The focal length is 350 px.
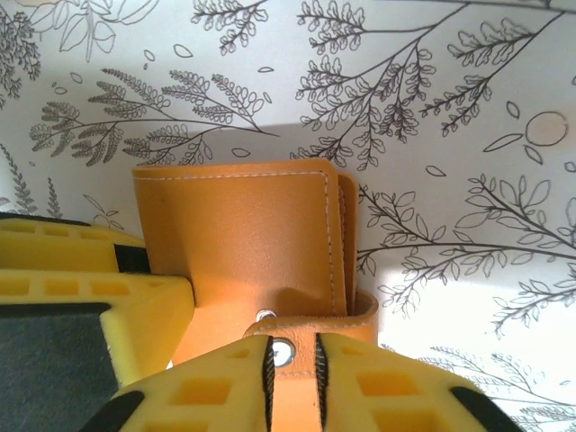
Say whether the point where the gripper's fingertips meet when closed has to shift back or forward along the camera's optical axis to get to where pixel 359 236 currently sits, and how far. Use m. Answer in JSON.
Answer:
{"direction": "forward", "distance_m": 0.021}

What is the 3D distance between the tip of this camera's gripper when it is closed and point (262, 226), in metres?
0.036

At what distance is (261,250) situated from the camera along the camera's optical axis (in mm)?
109

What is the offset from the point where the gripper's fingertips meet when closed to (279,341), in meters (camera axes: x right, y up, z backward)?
(-0.005, -0.003, -0.014)

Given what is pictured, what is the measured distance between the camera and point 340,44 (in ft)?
0.319

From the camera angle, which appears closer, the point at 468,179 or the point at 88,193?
the point at 468,179

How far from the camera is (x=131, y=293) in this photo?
0.322ft

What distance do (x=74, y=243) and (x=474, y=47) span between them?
138 millimetres

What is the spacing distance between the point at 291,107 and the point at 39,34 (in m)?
0.101

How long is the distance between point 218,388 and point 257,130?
75 mm

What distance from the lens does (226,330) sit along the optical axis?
0.123m

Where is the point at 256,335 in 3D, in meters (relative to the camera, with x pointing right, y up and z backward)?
(-0.009, -0.030, -0.087)

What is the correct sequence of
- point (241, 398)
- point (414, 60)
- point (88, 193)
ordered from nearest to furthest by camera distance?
point (241, 398)
point (414, 60)
point (88, 193)

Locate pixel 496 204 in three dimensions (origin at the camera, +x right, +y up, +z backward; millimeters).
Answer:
(58, 3, -98)

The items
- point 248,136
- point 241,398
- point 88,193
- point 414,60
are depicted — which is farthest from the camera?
point 88,193

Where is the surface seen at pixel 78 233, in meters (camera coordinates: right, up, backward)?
(-0.080, -0.007, -0.131)

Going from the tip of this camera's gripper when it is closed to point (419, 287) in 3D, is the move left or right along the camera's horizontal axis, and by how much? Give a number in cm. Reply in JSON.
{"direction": "right", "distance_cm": 4.0}

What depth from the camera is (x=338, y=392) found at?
63 mm

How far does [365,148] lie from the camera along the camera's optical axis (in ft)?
0.342

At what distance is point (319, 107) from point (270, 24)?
0.091 feet

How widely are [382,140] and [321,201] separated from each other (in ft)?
0.083

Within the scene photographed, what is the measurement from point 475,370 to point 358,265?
5.3cm

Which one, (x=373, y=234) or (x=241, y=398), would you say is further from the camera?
(x=373, y=234)

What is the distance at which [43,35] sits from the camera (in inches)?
5.04

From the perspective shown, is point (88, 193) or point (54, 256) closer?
point (54, 256)

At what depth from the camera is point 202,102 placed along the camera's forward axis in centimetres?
11.6

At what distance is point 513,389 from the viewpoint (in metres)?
0.114
